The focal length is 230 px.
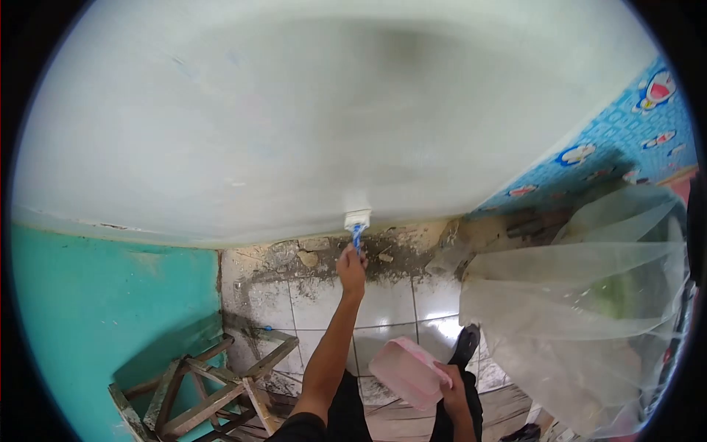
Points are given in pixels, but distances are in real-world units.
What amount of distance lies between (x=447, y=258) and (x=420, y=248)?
15.4cm

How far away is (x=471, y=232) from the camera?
0.937 m

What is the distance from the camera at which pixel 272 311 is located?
110.9 cm

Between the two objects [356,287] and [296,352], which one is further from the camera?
[296,352]

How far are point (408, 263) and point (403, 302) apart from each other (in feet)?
0.589

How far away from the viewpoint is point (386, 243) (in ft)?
3.387

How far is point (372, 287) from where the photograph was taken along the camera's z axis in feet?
3.371

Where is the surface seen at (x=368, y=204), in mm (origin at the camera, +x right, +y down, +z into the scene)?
(24, -64, 582)

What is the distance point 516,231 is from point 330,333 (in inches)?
32.99

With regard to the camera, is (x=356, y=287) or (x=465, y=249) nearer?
(x=356, y=287)

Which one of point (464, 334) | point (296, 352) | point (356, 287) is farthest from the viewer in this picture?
point (296, 352)

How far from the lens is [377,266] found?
3.381 feet

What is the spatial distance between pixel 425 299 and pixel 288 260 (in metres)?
0.689

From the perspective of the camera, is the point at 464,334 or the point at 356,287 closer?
the point at 356,287

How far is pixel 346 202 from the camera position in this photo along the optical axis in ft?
1.896

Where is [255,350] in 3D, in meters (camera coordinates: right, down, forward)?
(-0.617, 0.721, 1.112)

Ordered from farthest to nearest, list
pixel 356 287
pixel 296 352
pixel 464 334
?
pixel 296 352 → pixel 464 334 → pixel 356 287

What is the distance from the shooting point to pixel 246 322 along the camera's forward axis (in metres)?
1.150

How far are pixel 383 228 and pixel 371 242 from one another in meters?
0.085

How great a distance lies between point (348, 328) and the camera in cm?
47.1

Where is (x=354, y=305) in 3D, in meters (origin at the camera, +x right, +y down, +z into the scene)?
(-0.009, 0.168, 0.481)

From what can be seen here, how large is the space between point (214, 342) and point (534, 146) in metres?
1.679

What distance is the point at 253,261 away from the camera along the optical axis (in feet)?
3.812
